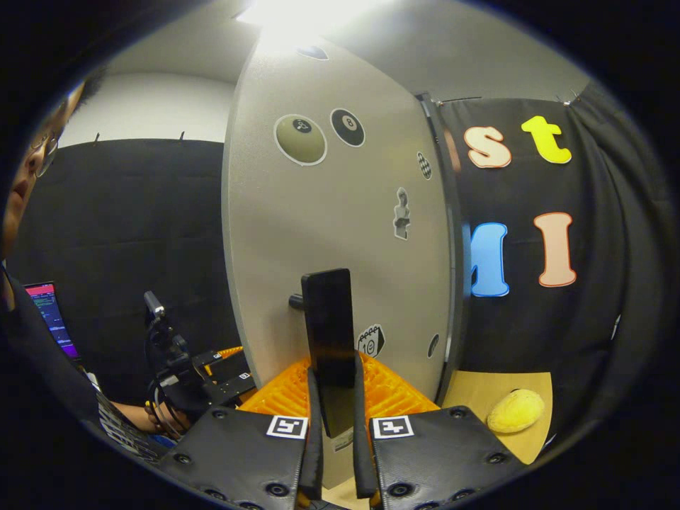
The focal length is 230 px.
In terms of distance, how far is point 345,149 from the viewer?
174mm

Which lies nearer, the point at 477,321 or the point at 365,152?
the point at 365,152

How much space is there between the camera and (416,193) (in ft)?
0.89

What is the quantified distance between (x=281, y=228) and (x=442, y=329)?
34.5 centimetres

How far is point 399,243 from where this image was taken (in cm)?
23.0

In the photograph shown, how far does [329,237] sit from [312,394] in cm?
11.0

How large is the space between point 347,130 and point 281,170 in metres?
0.10

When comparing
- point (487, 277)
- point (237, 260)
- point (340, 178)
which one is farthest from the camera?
point (487, 277)

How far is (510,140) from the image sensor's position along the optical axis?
2.155 feet

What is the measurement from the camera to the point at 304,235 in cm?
13.9

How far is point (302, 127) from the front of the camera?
0.14 metres

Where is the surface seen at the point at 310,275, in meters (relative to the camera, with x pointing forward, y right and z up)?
(0.103, -0.013, -0.011)

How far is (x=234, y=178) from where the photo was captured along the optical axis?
102 millimetres

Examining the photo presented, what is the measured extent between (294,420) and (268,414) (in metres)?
0.01

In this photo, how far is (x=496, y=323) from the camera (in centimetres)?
68.1

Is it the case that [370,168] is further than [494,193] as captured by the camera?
No

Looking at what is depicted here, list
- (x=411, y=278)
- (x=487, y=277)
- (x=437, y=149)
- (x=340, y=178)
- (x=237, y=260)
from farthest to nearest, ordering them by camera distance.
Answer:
(x=487, y=277)
(x=437, y=149)
(x=411, y=278)
(x=340, y=178)
(x=237, y=260)

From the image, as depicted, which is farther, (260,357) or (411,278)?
(411,278)

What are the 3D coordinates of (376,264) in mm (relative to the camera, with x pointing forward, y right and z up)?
(198, 32, -10)

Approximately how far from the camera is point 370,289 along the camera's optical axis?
0.19 m

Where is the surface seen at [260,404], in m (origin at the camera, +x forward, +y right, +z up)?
(0.078, -0.036, -0.076)

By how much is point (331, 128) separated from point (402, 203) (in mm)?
122

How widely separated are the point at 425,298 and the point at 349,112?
267 millimetres
